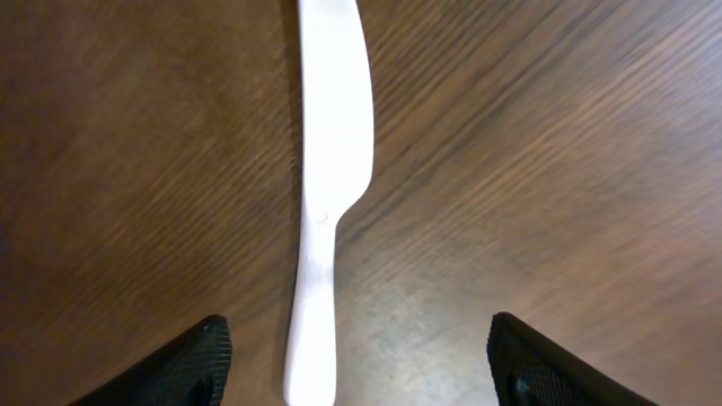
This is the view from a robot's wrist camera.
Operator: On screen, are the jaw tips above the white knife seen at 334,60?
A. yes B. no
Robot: B
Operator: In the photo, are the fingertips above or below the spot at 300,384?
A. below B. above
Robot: B
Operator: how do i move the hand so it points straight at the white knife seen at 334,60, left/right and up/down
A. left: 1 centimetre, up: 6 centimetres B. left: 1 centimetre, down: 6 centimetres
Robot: A
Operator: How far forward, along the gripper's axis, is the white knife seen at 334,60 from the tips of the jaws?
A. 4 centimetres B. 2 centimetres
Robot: A
